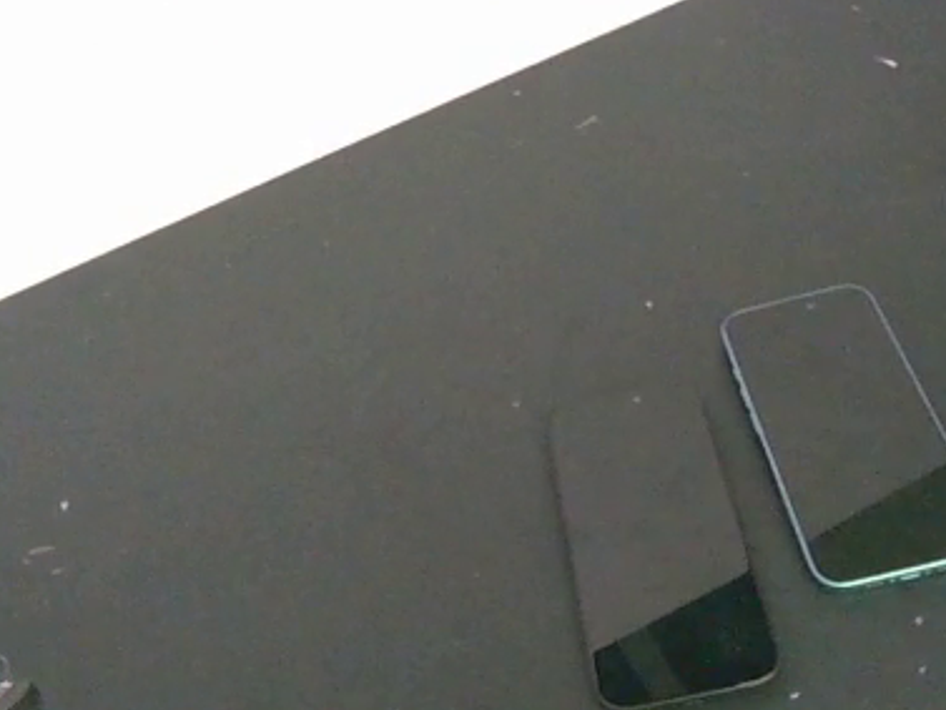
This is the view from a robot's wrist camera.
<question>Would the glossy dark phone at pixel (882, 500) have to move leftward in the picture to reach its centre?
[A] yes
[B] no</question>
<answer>A</answer>
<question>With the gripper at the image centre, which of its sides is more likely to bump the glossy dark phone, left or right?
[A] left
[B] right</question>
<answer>B</answer>
